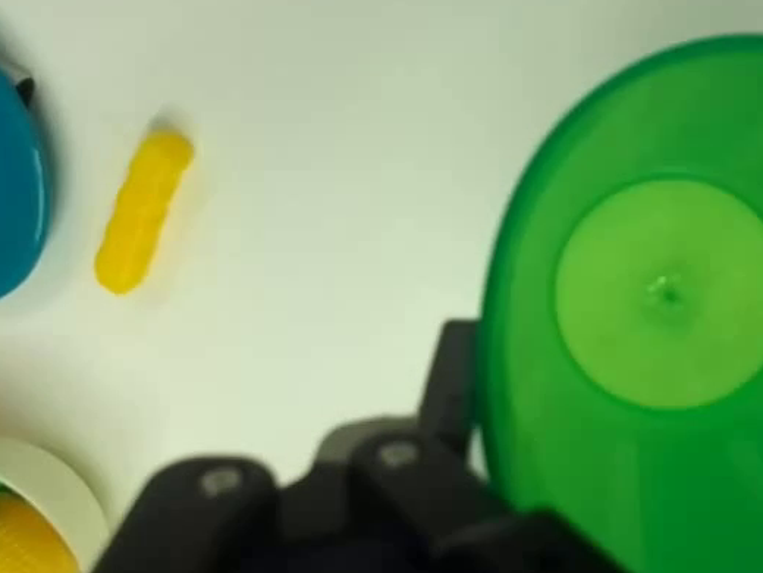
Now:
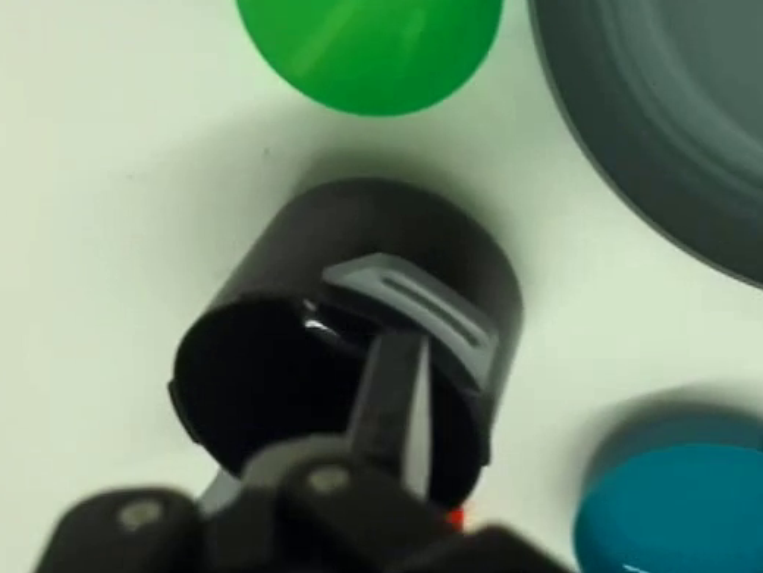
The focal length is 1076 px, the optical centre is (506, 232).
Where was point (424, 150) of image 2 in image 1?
out of view
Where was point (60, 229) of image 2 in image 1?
out of view
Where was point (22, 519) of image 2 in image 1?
out of view
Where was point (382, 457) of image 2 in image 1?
on the gripper
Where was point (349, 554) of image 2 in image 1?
on the gripper
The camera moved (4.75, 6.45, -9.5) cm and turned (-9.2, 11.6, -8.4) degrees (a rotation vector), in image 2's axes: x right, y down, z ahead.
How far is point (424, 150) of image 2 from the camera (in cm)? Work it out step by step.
Match in image 1: out of view, so can't triangulate
Estimated depth ≈ 40.8 cm
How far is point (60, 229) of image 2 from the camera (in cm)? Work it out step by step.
Match in image 1: out of view, so can't triangulate
Estimated depth ≈ 45.1 cm
